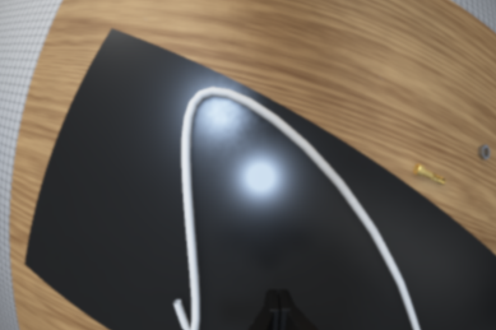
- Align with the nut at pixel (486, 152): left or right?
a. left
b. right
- b
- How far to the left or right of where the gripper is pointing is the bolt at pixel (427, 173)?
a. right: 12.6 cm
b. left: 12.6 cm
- a
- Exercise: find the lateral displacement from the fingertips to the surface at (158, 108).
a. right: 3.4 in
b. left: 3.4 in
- b
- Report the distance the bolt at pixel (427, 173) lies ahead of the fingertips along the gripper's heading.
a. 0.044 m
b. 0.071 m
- a
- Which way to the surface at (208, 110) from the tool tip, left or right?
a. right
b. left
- b
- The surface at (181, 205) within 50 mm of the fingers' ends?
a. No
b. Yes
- a
